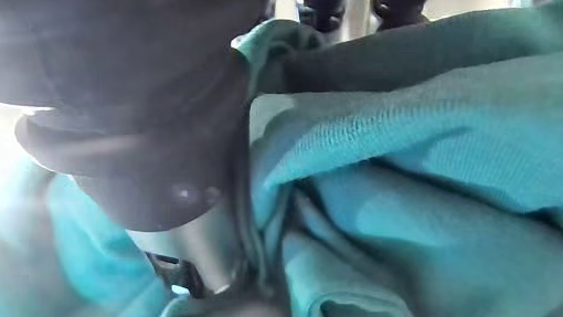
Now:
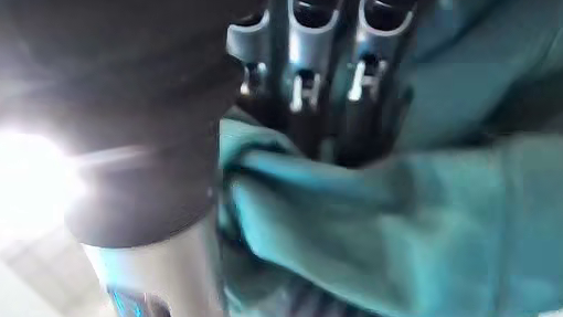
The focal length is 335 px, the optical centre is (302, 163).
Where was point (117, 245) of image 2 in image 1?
moved
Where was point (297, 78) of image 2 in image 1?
moved
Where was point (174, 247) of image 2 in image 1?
moved
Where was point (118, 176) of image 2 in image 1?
moved
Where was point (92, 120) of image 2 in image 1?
moved
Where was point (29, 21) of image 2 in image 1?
on the gripper
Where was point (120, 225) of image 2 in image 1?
moved
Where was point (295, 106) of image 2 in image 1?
moved
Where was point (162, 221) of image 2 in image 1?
on the gripper
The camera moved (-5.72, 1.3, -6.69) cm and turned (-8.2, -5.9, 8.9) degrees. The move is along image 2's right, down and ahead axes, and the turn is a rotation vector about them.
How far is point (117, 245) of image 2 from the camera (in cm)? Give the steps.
Match in image 1: it moved, so can't triangulate
Estimated depth ≈ 7.2 cm
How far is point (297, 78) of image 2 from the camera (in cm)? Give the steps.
Match in image 1: it moved, so can't triangulate
Estimated depth ≈ 10.3 cm
